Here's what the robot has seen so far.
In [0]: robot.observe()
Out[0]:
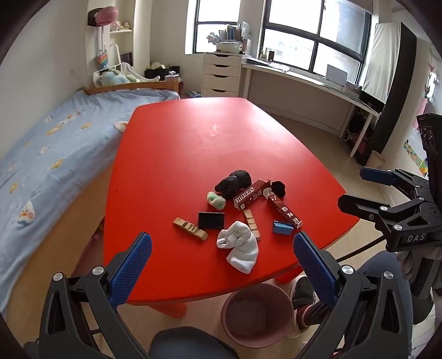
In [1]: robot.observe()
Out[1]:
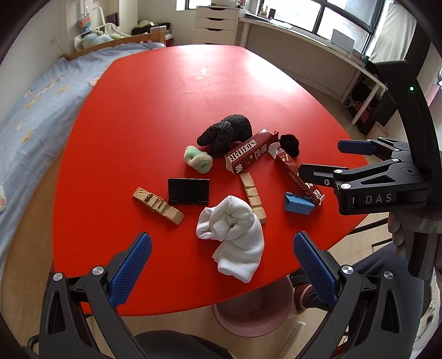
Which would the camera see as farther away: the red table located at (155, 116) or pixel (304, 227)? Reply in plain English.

In terms of distance to the camera, between the red table located at (155, 116) and pixel (304, 227) the larger belongs to the red table located at (155, 116).

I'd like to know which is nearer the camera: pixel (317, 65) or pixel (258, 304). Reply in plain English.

Looking at pixel (317, 65) and pixel (258, 304), the camera sits closer to pixel (258, 304).

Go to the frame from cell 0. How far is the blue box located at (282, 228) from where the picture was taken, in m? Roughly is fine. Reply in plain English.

The estimated depth of the blue box located at (282, 228) from the camera is 0.25 m.

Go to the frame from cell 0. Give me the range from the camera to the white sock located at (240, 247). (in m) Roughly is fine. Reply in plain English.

The white sock located at (240, 247) appears at a camera distance of 0.21 m.

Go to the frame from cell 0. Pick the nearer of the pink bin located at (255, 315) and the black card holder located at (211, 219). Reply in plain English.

Between the pink bin located at (255, 315) and the black card holder located at (211, 219), the one closer to the camera is the black card holder.

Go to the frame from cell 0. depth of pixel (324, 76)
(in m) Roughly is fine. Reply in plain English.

Relative to the camera, pixel (324, 76) sits at a depth of 1.39 m.

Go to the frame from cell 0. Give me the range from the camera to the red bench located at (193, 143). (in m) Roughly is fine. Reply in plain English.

The picture puts the red bench located at (193, 143) at a depth of 0.42 m.

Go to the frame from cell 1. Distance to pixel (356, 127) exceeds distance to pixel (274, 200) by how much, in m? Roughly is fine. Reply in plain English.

Compared with pixel (274, 200), pixel (356, 127) is farther from the lens by 1.11 m.

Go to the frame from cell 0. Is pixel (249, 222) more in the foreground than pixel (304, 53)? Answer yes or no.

yes

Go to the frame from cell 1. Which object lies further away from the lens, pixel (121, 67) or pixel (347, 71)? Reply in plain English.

Between pixel (347, 71) and pixel (121, 67), the one that lies farther from the camera is pixel (347, 71).

